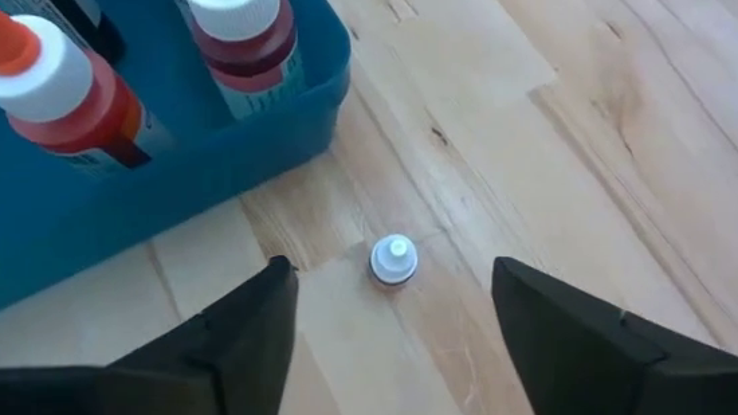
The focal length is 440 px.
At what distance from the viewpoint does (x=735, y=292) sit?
0.20 metres

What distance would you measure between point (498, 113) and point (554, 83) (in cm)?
3.6

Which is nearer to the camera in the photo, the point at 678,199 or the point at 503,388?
the point at 503,388

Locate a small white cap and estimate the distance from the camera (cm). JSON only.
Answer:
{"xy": [392, 259], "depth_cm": 16.3}

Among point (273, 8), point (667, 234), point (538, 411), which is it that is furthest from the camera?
point (667, 234)

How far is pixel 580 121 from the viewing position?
221mm

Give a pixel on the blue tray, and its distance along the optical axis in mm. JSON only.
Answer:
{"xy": [126, 210], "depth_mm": 155}

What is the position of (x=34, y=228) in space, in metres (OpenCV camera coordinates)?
(-0.107, 0.007, 0.135)

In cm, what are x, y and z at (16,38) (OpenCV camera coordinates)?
(-8.9, -4.3, 10.6)

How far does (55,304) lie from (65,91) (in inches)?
4.59

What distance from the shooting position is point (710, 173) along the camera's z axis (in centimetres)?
21.4

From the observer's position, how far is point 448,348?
18.7 centimetres

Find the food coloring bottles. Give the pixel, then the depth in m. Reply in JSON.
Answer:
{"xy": [59, 82], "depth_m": 0.115}

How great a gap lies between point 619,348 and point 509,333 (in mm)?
35

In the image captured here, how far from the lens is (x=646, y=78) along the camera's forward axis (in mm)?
229

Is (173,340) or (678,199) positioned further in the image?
(678,199)

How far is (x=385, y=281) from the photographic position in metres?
0.17

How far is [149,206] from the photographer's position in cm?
16.3

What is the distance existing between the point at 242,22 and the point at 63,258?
11.9 cm

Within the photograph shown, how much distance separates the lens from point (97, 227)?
15.6 cm
